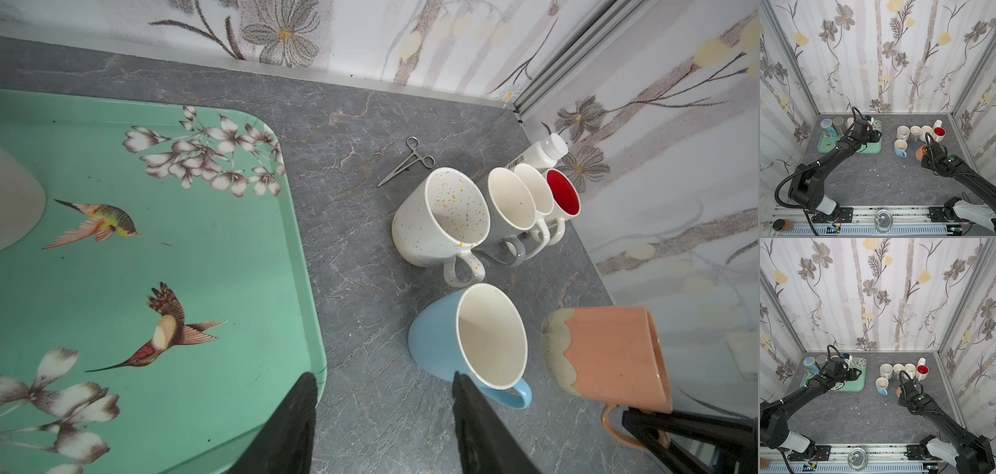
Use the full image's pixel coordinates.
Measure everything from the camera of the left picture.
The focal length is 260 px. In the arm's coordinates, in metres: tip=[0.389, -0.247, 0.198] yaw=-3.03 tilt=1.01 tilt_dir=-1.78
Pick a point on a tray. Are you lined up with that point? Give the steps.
Tray: pixel (299, 263)
Going straight down, the gripper lands at: (296, 382)
Error right in the picture: about -0.012 m
Error up in the picture: about 0.100 m
Picture right, in the arm's axes = (cos(yaw), sin(yaw)) = (cos(-3.03), sin(-3.03)) = (-0.994, -0.111)
Picture up, in the arm's axes = (-sin(yaw), cos(yaw)) = (0.111, -0.994)
Move = error right * picture right + error up * picture up = -0.012 * (-0.994, -0.111) + 0.100 * (0.111, -0.994) = (0.023, -0.098) m
New position = tip + move = (0.389, -0.247) + (0.023, -0.098) = (0.412, -0.345) m
Length of the move = sqrt(0.023^2 + (-0.098)^2) = 0.101 m
Lined up (within 0.02 m)? 0.101 >= 0.02, so no
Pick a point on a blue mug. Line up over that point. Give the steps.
Blue mug: pixel (435, 340)
Going straight down, the gripper lands at: (296, 382)
Error right in the picture: about 0.106 m
Error up in the picture: about 0.030 m
Picture right, in the arm's axes = (cos(yaw), sin(yaw)) = (cos(-3.03), sin(-3.03)) = (-0.994, -0.111)
Picture up, in the arm's axes = (-sin(yaw), cos(yaw)) = (0.111, -0.994)
Move = error right * picture right + error up * picture up = 0.106 * (-0.994, -0.111) + 0.030 * (0.111, -0.994) = (-0.102, -0.042) m
New position = tip + move = (0.389, -0.247) + (-0.102, -0.042) = (0.287, -0.289) m
Length of the move = sqrt((-0.102)^2 + (-0.042)^2) = 0.110 m
Lined up before moving (within 0.02 m)? 0.110 >= 0.02, so no
